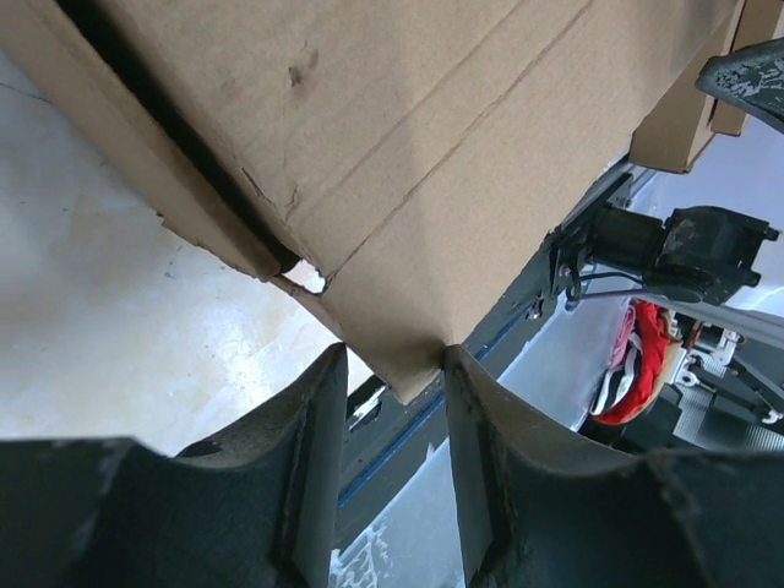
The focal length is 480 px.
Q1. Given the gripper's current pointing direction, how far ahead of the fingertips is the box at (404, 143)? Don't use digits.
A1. eighteen millimetres

